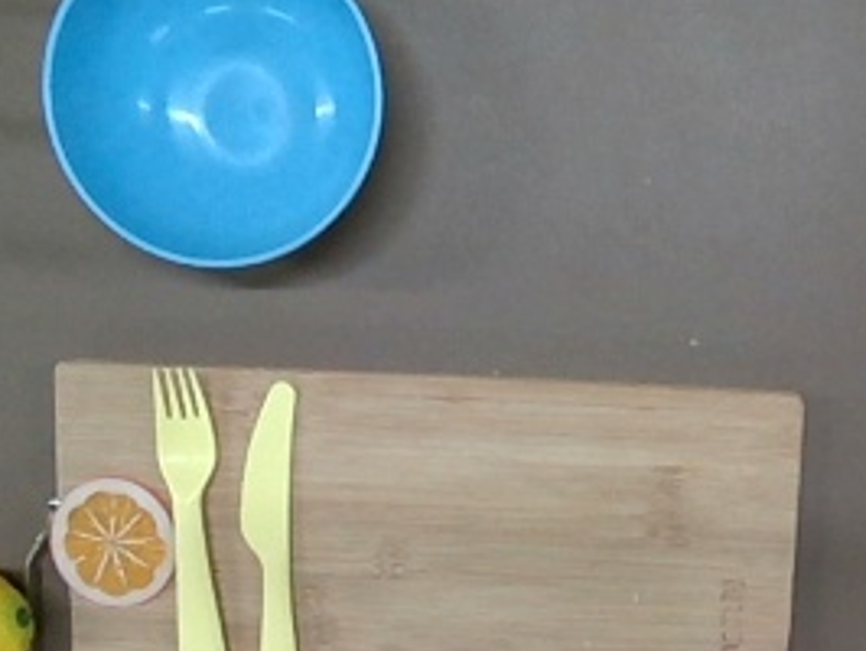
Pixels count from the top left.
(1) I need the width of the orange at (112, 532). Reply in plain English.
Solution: In reality, the orange at (112, 532) is 5.4 centimeters wide.
